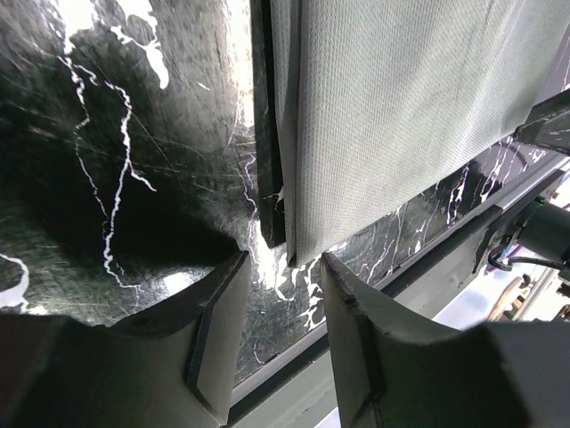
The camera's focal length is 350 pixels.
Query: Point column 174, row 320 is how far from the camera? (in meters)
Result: Maybe 0.08 meters.
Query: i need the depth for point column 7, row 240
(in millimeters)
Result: I'd estimate 90 millimeters.
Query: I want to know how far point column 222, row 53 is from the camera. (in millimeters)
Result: Maybe 101 millimeters.
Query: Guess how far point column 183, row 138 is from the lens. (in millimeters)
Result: It's roughly 107 millimeters from the lens.
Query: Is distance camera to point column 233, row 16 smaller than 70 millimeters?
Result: nope
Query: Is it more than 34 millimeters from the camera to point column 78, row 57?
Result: yep
